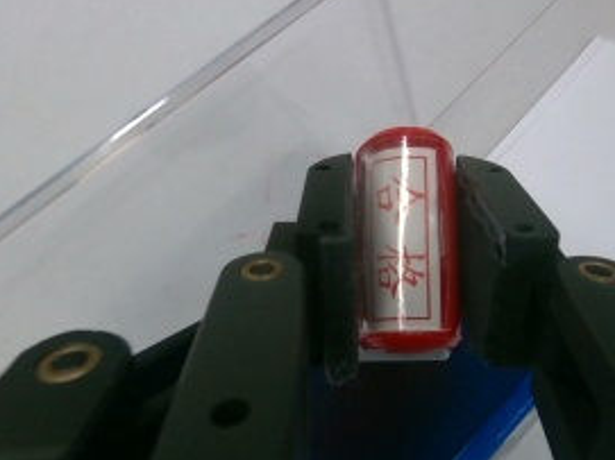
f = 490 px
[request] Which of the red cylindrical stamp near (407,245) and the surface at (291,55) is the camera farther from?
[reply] The surface at (291,55).
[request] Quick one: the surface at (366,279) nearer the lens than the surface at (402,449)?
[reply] Yes.
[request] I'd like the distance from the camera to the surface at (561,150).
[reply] 19.7 cm.
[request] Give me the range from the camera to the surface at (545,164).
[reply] 19.6 cm.
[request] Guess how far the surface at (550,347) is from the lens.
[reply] 7.7 cm.
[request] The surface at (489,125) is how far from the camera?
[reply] 20.8 cm.
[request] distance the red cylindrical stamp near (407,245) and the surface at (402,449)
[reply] 8.6 cm.
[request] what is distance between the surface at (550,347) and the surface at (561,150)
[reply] 14.7 cm.
